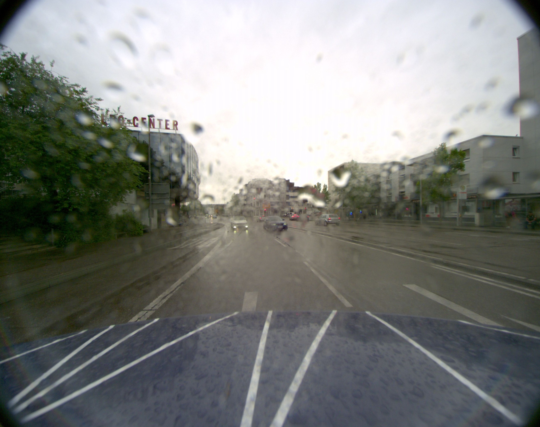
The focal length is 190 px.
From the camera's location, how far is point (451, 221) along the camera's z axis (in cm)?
2283

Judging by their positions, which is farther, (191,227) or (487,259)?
(191,227)

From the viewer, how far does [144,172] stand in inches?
449

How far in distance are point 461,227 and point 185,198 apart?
3864 cm

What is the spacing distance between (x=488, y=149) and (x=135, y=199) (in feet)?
129

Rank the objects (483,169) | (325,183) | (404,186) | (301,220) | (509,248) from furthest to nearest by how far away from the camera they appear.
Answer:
(325,183), (301,220), (404,186), (483,169), (509,248)

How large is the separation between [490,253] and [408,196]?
25.3 m

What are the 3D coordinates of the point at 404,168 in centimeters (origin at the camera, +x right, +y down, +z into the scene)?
(2079, -730, 2962)

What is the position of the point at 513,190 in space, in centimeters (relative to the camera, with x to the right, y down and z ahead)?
(2589, -264, 2024)

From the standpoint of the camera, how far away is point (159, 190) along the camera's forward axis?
20.9 metres

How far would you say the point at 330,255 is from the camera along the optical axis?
745 centimetres

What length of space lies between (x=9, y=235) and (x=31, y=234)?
2.68ft

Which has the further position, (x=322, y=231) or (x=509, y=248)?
(x=322, y=231)

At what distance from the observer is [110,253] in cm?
891

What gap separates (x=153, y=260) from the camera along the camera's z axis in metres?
7.70

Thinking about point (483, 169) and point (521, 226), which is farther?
point (483, 169)

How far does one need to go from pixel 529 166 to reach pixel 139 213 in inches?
1622

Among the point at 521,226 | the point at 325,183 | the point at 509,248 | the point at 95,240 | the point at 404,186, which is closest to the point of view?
the point at 509,248

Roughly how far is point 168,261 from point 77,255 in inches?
191

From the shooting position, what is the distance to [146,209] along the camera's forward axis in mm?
20541

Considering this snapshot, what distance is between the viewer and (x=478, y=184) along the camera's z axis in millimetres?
20085

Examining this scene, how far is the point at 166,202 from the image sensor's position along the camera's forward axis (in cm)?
2091

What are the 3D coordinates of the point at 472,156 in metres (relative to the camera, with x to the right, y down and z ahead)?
(21.81, -6.42, 20.49)
